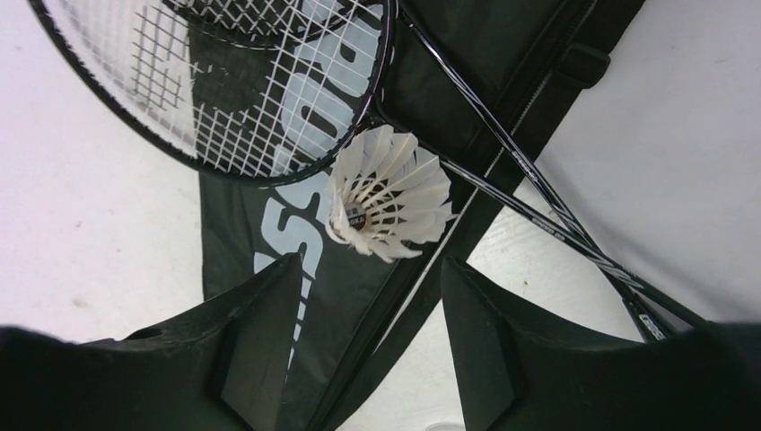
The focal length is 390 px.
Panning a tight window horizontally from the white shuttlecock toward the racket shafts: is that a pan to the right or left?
Right.

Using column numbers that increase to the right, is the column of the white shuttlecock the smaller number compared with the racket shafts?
Yes.

